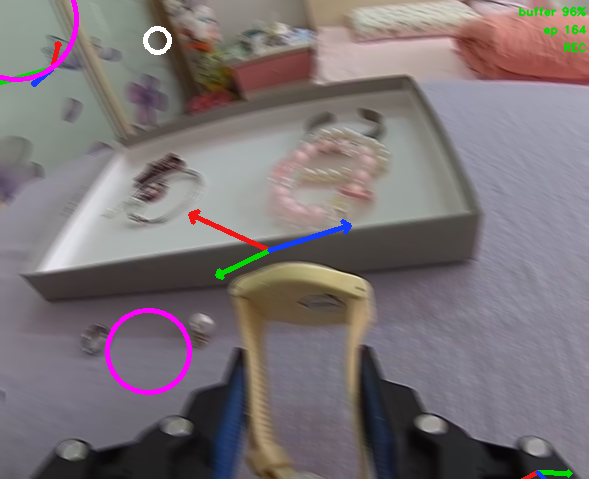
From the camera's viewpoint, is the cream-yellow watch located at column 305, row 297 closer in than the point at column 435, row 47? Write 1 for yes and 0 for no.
1
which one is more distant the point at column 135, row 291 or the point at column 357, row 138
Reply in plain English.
The point at column 357, row 138 is further away.
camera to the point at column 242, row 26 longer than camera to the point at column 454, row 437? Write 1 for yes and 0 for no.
1
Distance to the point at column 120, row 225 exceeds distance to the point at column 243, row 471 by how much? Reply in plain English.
The point at column 120, row 225 is farther by 163 millimeters.
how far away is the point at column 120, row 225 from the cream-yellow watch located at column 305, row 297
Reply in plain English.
I'd say 241 millimeters.
